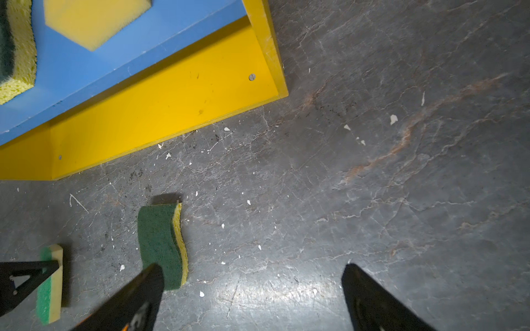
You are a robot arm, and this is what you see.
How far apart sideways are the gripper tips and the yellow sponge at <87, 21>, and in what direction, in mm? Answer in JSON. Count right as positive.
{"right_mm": -123}

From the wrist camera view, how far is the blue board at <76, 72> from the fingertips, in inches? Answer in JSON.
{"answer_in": 8.6}

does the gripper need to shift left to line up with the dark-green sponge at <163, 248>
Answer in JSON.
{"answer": true}

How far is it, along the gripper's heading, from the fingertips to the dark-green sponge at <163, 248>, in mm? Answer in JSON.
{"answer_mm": 126}

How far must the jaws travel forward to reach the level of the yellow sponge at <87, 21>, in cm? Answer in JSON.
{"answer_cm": 11.2}

